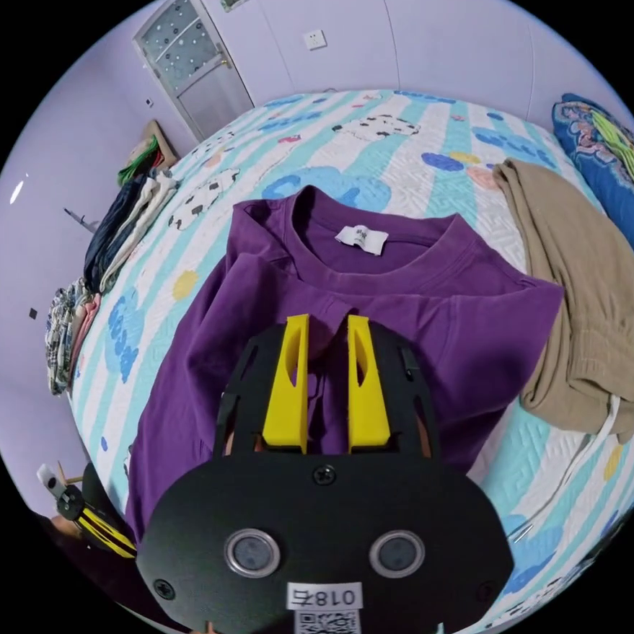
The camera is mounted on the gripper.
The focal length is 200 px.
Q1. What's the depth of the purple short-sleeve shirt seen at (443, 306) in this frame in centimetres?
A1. 15.4 centimeters.

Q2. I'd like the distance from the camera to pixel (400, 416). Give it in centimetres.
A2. It's roughly 6.3 centimeters from the lens.

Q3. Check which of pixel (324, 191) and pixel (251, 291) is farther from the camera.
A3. That's pixel (324, 191).

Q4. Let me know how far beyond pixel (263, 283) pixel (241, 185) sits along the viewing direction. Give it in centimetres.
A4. by 16.9 centimeters

